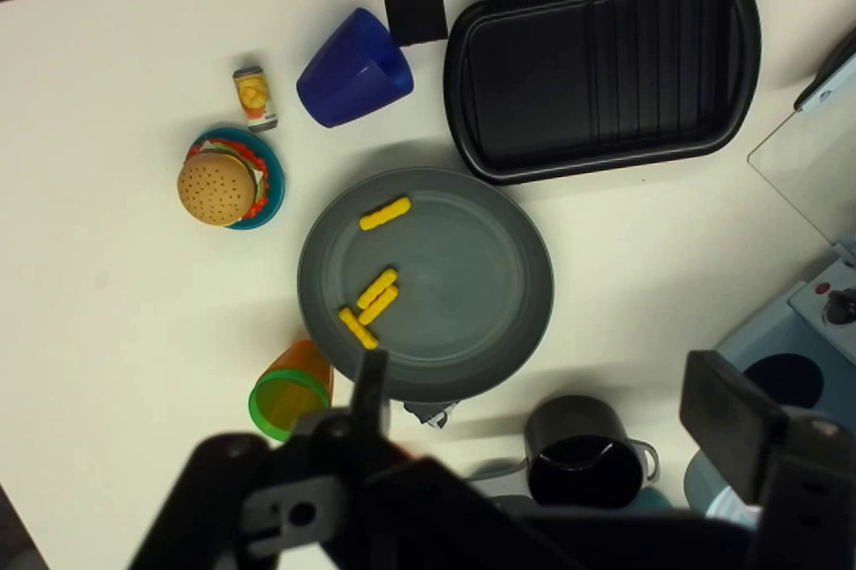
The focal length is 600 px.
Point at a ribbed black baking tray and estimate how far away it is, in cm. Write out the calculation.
Location: (532, 82)
Edges: (443, 92), (754, 92)
Span in the image = 754 - 443 = 311 px
Physical span ~ 26.0 cm
Distance from the camera = focal length * physical span / span in the image = 600 * 26.0 / 311 = 50.2 cm
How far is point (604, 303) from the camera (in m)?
0.626
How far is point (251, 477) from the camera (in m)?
0.103
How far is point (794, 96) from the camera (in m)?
0.533
